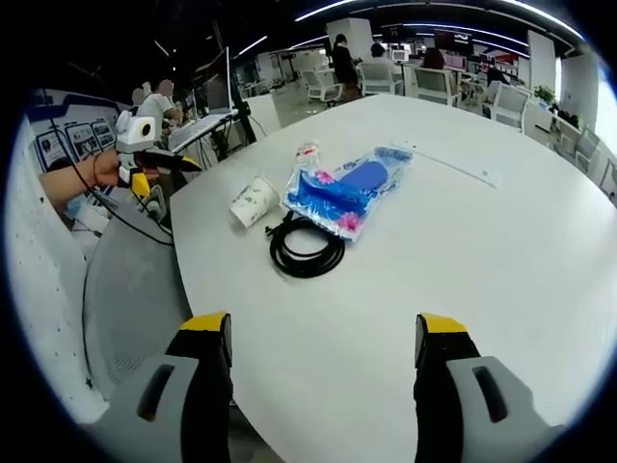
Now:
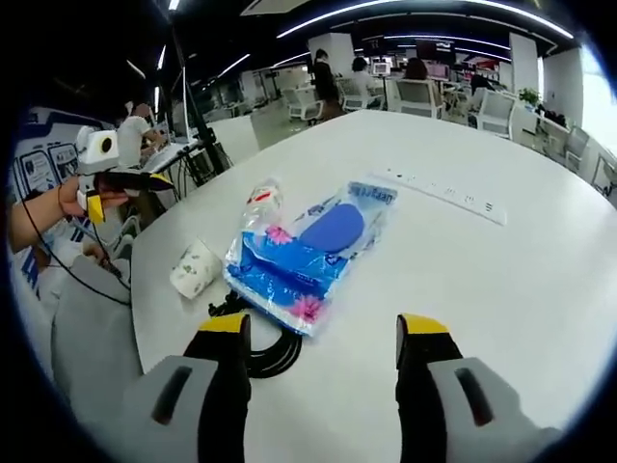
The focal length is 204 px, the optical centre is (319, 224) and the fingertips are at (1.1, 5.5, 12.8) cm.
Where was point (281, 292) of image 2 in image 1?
[329, 210]
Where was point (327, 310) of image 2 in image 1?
[364, 223]
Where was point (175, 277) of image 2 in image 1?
[237, 206]
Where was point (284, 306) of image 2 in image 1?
[332, 220]
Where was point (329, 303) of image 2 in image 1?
[365, 218]
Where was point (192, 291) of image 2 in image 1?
[249, 220]
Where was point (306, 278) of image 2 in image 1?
[351, 197]
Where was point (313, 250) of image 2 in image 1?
[352, 187]
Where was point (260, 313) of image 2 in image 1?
[313, 225]
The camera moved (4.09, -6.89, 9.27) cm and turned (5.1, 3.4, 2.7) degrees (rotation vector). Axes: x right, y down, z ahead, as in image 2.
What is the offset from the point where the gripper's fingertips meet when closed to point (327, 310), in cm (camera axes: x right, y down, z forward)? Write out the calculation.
In image 1: (364, 223)
Lens distortion: too large to triangulate
Estimated depth ≈ 21.0 cm
Right of the camera ≈ 0.9 cm
Down from the camera ≈ 9.4 cm
Offset = (right, down, depth) - fingertips = (0.9, 9.4, 21.0) - (1.1, 5.5, 12.8) = (-0.2, 3.9, 8.2) cm
Between the fingers? no
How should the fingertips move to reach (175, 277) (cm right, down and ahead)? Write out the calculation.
In image 1: (237, 206)
Lens distortion: too large to triangulate
Estimated depth ≈ 22.7 cm
Right of the camera ≈ -20.2 cm
Down from the camera ≈ 7.4 cm
Offset = (right, down, depth) - fingertips = (-20.2, 7.4, 22.7) - (1.1, 5.5, 12.8) = (-21.3, 1.9, 9.9) cm
Between the fingers? no
